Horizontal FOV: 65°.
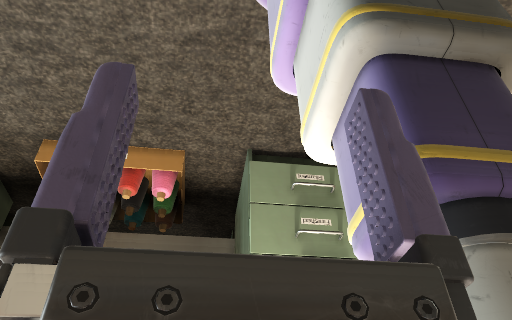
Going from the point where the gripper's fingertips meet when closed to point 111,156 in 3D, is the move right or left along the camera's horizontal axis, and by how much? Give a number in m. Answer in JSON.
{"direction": "left", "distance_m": 0.032}

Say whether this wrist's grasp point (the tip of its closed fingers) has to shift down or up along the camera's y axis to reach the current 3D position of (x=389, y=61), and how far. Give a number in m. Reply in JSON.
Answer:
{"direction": "up", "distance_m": 0.070}

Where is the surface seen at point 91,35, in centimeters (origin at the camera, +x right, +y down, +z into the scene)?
(-45.8, -34.6, 111.0)

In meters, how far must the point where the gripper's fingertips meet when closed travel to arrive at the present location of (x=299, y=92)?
0.403

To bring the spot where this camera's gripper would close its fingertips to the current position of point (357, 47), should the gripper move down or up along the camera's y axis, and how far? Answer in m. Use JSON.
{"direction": "up", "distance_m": 0.083}

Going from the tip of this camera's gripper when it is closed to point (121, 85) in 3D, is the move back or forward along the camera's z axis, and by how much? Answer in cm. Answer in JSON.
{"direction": "back", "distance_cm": 1.8}

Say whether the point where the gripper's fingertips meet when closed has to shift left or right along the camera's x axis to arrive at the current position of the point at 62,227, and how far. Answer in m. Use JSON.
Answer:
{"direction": "left", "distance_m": 0.035}

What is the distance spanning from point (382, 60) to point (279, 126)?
1025 millimetres

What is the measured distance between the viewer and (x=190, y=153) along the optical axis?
4.910 ft

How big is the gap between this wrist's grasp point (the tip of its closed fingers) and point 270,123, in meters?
1.260

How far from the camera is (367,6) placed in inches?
14.46

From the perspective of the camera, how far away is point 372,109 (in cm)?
12.0

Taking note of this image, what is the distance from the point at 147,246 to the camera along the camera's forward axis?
5.609ft

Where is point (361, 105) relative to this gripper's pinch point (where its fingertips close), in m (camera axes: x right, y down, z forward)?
(0.035, 0.004, -0.005)

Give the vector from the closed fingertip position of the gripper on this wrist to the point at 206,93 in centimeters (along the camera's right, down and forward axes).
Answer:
(-15.6, -19.2, 114.7)

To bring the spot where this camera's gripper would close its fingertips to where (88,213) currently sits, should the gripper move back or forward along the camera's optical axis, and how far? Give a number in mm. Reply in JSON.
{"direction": "back", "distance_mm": 45}

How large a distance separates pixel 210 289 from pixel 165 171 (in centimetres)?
142.5

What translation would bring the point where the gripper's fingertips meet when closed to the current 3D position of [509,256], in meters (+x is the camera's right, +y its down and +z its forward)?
(0.177, 0.087, 0.145)

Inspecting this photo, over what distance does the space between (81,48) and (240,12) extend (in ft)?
1.543

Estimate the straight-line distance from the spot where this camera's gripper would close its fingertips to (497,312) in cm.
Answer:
23.0
